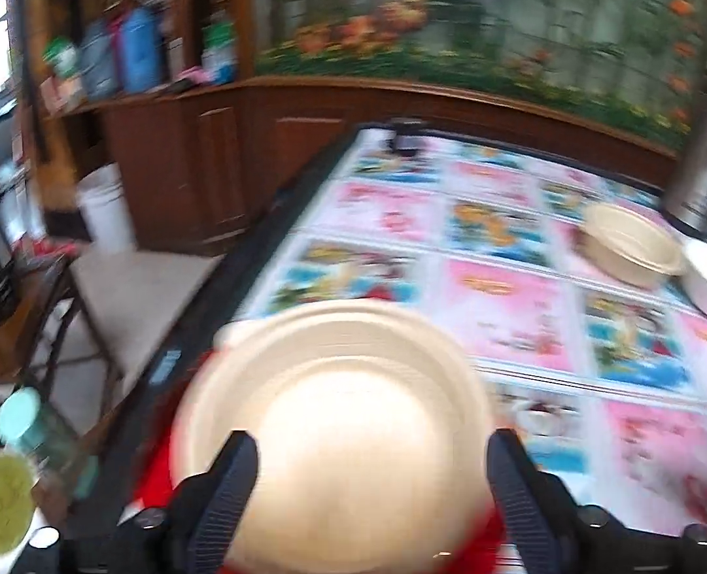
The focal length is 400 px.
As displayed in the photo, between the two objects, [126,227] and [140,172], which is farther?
[126,227]

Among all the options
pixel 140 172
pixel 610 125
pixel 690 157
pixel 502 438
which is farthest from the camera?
pixel 140 172

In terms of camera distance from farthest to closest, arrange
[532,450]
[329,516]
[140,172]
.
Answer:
[140,172]
[532,450]
[329,516]

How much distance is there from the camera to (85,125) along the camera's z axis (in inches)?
62.26

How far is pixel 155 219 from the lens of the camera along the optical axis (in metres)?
1.603

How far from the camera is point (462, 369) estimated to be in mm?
177

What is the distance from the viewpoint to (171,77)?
136.2cm

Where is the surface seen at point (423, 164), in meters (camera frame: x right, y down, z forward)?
(0.108, -0.195, 0.611)

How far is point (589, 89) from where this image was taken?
3.801ft

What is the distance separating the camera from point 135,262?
166.8 cm

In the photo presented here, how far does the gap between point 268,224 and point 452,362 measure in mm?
326

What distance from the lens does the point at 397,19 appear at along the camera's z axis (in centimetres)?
114.3

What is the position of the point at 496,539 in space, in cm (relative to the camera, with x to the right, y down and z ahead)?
(6.7, 11.7, 15.4)

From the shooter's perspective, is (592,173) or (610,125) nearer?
(592,173)

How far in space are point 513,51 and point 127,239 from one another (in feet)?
5.957

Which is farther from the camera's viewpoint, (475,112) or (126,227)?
(126,227)

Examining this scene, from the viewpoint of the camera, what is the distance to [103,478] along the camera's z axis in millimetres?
207

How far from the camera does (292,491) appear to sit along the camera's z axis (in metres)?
0.165

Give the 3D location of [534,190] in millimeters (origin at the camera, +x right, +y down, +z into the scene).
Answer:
(277, -156, 571)

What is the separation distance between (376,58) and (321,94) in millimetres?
233

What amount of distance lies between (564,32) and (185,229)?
1.661 meters

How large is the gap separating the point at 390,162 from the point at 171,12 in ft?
4.311

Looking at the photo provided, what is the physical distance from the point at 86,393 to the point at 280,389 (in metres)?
1.233
